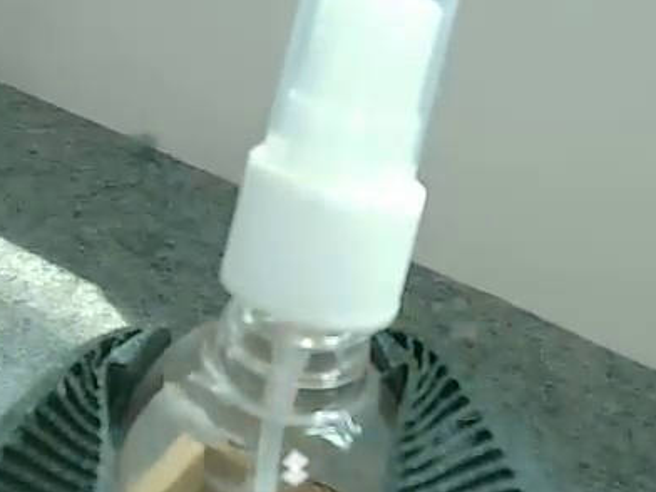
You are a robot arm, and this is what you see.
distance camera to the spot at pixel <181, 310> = 9.9 inches
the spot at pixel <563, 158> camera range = 10.8 inches
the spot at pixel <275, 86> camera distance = 11.8 inches
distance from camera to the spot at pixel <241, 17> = 11.5 inches
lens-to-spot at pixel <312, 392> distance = 4.0 inches
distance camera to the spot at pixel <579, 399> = 10.6 inches
